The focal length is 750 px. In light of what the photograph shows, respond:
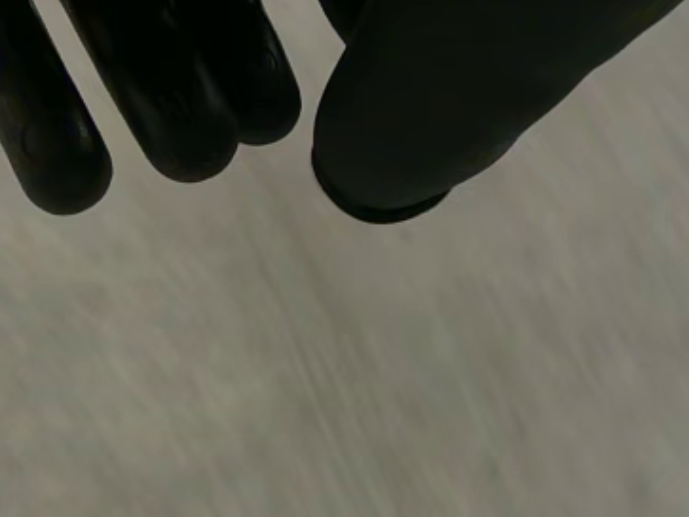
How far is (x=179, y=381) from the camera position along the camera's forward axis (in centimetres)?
55.8

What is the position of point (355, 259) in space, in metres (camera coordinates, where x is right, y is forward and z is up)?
(0.008, 0.608, 0.000)

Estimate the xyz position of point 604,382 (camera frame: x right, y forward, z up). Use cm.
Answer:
(22.0, 66.8, -10.4)

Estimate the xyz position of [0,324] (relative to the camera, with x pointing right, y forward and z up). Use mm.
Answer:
(-247, 522, -47)

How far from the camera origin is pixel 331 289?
1.967 feet

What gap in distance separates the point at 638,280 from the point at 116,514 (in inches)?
18.78

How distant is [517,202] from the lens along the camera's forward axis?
656 mm

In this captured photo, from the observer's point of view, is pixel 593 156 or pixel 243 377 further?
pixel 593 156

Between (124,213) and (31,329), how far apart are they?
0.107 m

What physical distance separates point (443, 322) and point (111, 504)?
29.1 cm

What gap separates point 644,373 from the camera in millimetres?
680

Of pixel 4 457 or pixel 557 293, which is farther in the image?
pixel 557 293

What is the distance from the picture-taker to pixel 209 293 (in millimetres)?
570

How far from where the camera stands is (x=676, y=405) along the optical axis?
687 mm

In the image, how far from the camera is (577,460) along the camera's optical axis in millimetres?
654

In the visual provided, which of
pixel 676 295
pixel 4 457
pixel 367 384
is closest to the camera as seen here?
pixel 4 457

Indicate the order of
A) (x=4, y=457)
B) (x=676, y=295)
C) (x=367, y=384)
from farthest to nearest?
(x=676, y=295), (x=367, y=384), (x=4, y=457)

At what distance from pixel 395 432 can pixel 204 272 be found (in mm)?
197

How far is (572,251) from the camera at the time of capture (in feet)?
2.195

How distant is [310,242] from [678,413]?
1.181 ft

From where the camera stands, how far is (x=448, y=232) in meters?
0.634

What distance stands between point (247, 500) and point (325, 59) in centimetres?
35.3
